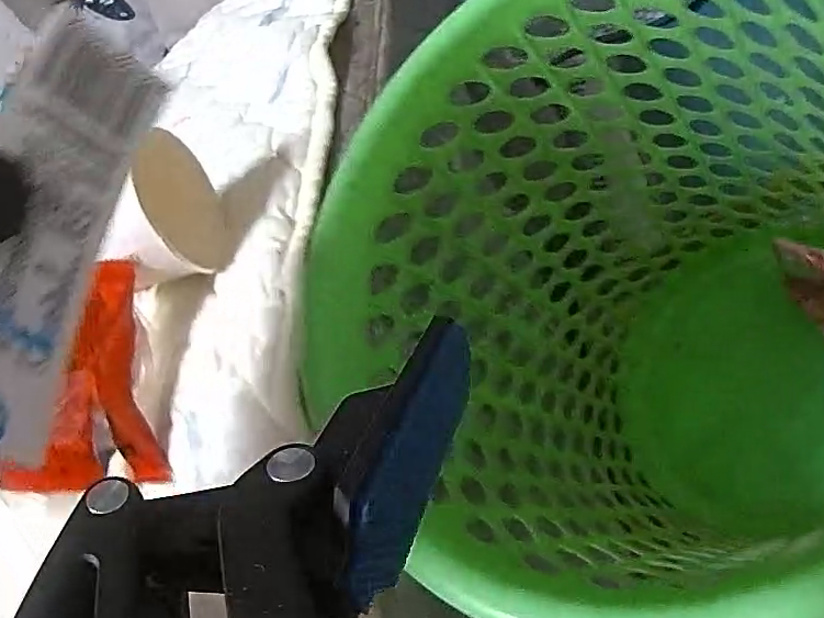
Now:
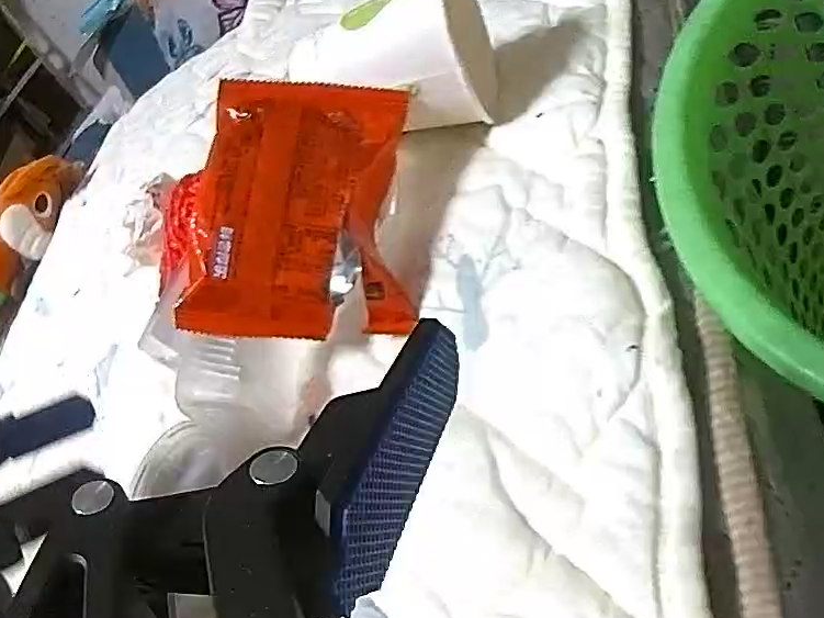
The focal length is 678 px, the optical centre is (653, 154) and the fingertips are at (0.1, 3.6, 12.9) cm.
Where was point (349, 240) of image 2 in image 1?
[101, 406]
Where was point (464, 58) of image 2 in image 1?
[164, 226]
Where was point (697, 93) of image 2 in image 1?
[346, 241]
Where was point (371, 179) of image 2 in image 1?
[116, 343]
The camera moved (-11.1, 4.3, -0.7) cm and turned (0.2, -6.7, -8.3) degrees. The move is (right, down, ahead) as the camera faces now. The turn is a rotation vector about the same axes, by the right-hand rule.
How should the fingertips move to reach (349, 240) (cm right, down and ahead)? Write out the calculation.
In image 1: (101, 406)
Lens distortion: too large to triangulate
Depth ≈ 24.0 cm
Right of the camera ≈ -11.7 cm
Down from the camera ≈ 3.3 cm
Offset = (right, down, depth) − fingertips = (-11.7, 3.3, 24.0) − (0.1, 3.6, 12.9) = (-11.8, -0.3, 11.1) cm
Between the fingers? no
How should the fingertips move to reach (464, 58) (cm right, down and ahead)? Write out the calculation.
In image 1: (164, 226)
Lens distortion: too large to triangulate
Depth ≈ 27.5 cm
Right of the camera ≈ -7.9 cm
Down from the camera ≈ -4.0 cm
Offset = (right, down, depth) − fingertips = (-7.9, -4.0, 27.5) − (0.1, 3.6, 12.9) = (-8.0, -7.6, 14.6) cm
Between the fingers? no
